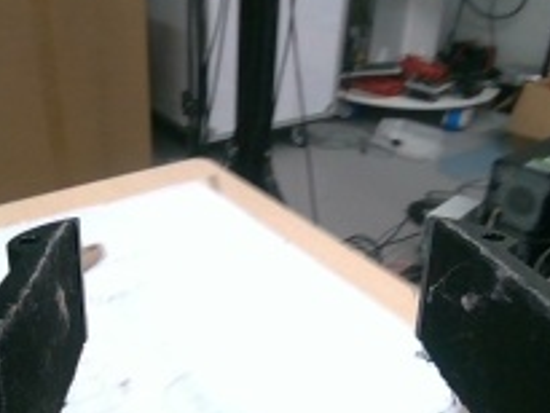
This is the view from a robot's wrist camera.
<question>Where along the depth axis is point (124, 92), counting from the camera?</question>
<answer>2.020 metres</answer>
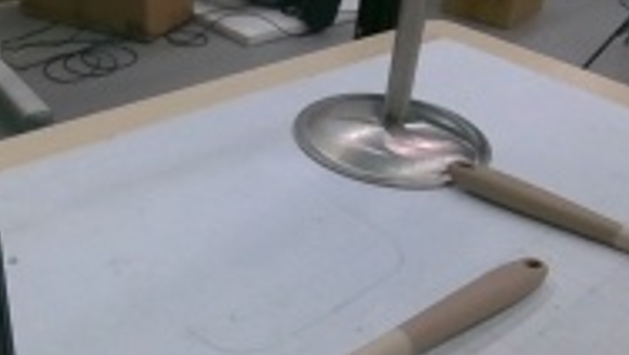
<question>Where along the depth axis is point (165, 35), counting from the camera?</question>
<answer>2.434 metres</answer>
